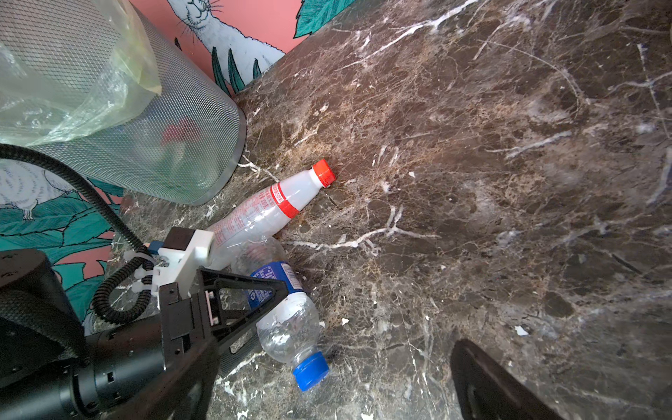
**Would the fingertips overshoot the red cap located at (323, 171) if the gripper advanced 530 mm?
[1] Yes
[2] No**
1

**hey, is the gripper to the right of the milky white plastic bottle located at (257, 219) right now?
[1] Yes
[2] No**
1

